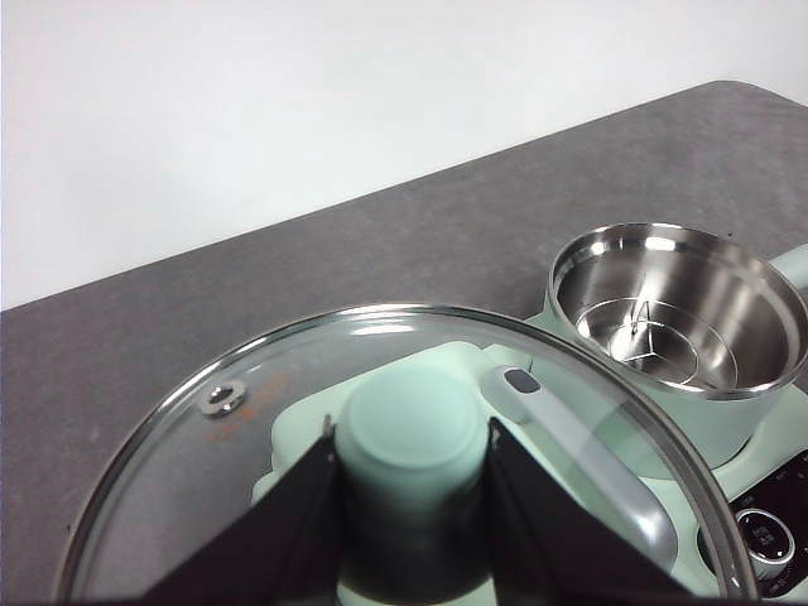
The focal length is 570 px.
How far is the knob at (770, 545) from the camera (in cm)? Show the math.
True span ≈ 3.5 cm
Edge pixels: (758, 509), (779, 572)
Apparent span = √((779 - 758)² + (572 - 509)²) = 66 px
Distance = focal length · true span / apparent span = 570 · 3.5 / 66 = 30.2 cm
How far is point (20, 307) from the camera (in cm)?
58.0
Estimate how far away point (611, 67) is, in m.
0.797
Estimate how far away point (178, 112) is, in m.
0.552
